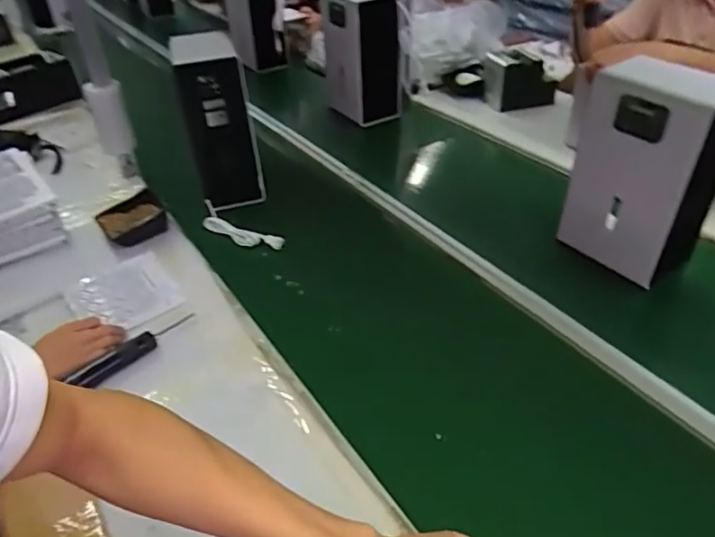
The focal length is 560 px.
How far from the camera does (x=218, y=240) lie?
49.84 inches

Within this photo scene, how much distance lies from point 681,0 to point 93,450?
1816mm

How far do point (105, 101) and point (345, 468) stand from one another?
3.435 feet

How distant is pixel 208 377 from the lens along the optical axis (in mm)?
887

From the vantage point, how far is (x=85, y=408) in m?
0.41

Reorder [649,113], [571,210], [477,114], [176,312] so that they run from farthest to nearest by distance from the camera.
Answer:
1. [477,114]
2. [571,210]
3. [176,312]
4. [649,113]

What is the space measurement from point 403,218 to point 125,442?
936 millimetres

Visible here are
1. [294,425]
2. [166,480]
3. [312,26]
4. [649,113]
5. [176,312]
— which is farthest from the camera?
[312,26]

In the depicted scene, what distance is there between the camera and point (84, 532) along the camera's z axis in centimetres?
67.2

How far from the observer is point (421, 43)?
172.1cm

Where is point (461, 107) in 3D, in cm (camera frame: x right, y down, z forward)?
(32.9, -50.8, 175.8)

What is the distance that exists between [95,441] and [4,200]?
3.465 feet

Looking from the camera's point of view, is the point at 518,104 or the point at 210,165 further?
the point at 518,104

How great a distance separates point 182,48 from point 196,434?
1.05 m

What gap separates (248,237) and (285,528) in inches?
34.92

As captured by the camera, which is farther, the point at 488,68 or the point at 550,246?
the point at 488,68

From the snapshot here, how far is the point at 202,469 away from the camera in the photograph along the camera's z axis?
421 millimetres

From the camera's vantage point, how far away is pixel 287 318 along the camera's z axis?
41.32 inches

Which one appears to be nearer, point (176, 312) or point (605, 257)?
point (176, 312)

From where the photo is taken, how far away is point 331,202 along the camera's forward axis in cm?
145.2

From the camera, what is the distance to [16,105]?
185.8cm

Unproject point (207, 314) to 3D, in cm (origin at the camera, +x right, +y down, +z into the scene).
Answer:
(-27.0, 8.2, 100.2)

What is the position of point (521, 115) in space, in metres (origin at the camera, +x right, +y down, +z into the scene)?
(0.490, -0.455, 1.658)
